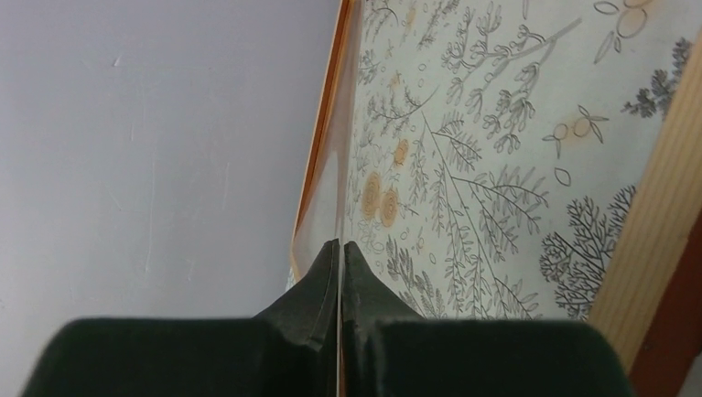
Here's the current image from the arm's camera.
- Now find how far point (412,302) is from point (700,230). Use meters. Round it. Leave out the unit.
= 0.15
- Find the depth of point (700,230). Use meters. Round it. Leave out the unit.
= 0.09
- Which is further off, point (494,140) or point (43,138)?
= point (43,138)
